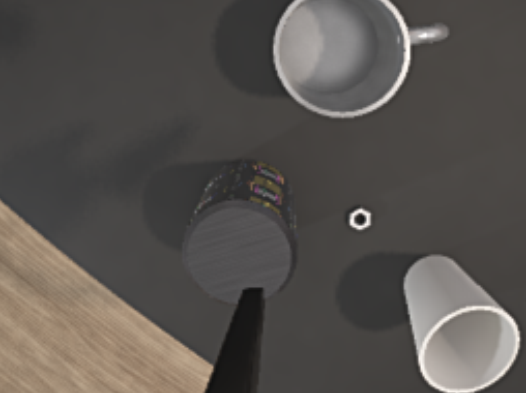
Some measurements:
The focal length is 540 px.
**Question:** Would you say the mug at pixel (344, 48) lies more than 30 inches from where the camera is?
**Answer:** No.

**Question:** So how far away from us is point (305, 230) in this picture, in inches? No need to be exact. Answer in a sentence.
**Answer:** Point (305, 230) sits 18 inches from the camera.

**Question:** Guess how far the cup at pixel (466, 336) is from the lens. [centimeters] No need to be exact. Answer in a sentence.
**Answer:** From the viewpoint of this photo, the cup at pixel (466, 336) is 41 centimeters away.

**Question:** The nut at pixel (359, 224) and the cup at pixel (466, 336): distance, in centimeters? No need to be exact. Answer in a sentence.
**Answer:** The nut at pixel (359, 224) and the cup at pixel (466, 336) sit about 13 centimeters from each other.

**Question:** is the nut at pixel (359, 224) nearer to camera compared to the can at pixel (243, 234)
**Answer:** No.

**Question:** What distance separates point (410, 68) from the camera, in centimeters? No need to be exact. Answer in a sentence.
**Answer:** Point (410, 68) appears at a camera distance of 40 centimeters.

